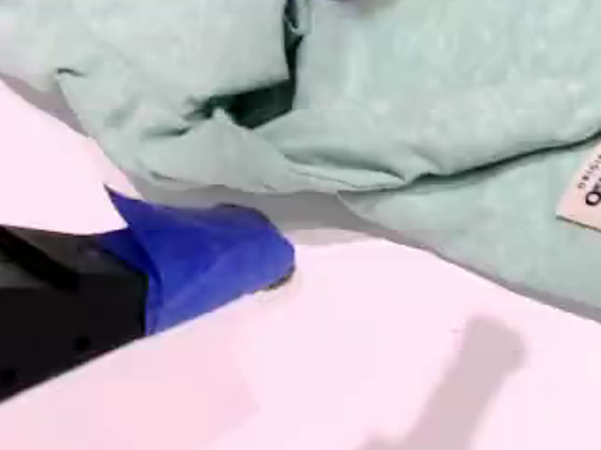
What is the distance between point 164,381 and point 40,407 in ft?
0.149

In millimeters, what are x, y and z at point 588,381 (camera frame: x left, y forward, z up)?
(-61, 165, -36)

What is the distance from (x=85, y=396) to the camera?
0.232 m

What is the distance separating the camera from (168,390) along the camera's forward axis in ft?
0.717

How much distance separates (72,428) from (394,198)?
122 millimetres

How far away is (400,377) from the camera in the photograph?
0.187 meters

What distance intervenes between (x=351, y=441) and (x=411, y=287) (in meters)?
0.043

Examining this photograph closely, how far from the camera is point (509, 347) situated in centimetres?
17.6

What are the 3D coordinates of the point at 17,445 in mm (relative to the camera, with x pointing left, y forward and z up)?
(82, 242, -72)

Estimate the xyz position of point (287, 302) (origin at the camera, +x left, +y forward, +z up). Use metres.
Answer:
(0.003, 0.208, -0.022)

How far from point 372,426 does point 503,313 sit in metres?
0.043

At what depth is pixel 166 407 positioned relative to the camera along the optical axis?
0.218 metres

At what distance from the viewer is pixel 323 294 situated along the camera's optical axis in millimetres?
203

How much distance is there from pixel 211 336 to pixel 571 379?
0.310 feet

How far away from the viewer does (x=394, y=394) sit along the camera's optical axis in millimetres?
187

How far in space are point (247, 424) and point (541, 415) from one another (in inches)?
2.98

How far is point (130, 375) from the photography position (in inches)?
8.85

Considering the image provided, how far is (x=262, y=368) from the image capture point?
0.206 meters
